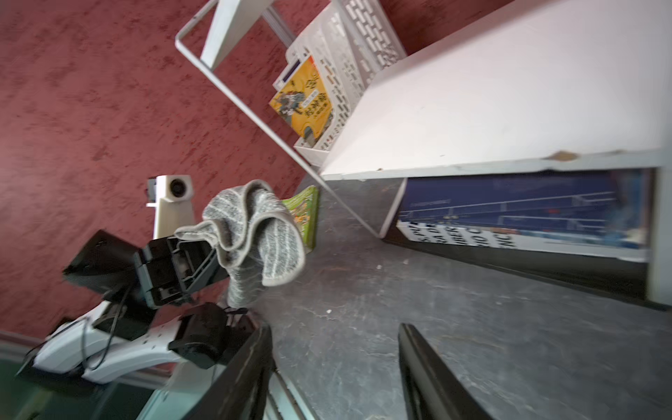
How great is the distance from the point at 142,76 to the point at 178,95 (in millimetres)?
80

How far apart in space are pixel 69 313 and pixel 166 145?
44.0cm

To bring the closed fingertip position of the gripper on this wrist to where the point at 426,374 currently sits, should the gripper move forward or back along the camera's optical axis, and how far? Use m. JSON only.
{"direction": "back", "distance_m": 0.025}

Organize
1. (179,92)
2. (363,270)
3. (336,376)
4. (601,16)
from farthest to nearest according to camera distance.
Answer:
1. (179,92)
2. (363,270)
3. (336,376)
4. (601,16)

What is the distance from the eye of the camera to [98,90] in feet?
1.83

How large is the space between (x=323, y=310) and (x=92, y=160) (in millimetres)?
637

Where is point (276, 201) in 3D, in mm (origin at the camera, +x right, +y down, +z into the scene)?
(-52, -3, 220)

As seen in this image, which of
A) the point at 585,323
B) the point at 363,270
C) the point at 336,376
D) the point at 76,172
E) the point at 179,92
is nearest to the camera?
the point at 585,323

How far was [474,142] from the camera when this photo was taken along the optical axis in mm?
173

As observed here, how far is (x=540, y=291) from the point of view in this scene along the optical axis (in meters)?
0.24

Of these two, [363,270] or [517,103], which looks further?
[363,270]

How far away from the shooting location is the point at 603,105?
0.414 ft

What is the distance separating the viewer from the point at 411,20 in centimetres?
57.3

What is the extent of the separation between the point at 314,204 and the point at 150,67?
21.16 inches

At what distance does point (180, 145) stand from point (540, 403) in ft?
2.69

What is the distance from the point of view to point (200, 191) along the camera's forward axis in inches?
27.42

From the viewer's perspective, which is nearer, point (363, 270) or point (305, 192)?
point (363, 270)

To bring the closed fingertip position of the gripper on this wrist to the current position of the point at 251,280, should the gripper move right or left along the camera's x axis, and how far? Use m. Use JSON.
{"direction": "left", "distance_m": 0.092}

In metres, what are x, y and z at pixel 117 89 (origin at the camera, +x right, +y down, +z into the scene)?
(-0.526, -0.265, 0.575)

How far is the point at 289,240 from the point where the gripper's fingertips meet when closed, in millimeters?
123

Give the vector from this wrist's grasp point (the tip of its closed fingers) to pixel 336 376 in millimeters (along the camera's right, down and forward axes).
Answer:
(7, 178, 243)

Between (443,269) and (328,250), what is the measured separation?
248mm

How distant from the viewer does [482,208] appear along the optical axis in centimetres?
24.4

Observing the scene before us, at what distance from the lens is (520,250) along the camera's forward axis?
0.27m

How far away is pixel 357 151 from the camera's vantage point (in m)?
0.28

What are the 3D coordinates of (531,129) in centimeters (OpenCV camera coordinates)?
(12.6, -4.5, 14.8)

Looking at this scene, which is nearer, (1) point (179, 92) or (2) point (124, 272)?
(2) point (124, 272)
